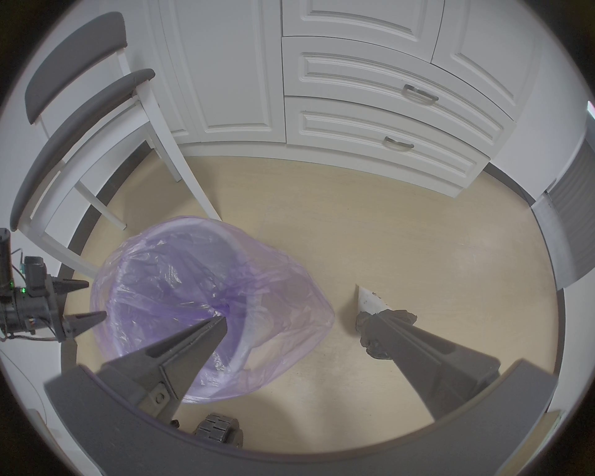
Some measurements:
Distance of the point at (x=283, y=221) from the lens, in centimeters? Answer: 48.8 centimetres
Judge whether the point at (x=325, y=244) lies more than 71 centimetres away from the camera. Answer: No
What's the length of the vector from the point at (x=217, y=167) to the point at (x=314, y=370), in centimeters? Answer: 79.7 centimetres
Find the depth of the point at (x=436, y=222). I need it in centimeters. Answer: 48.9 centimetres
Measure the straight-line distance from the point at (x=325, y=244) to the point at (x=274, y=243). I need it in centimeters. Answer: 14.4 centimetres
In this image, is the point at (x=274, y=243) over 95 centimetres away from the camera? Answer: No
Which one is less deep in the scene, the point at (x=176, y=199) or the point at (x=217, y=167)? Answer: The point at (x=176, y=199)
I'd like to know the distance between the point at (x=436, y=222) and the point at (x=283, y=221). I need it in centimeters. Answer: 56.9 centimetres
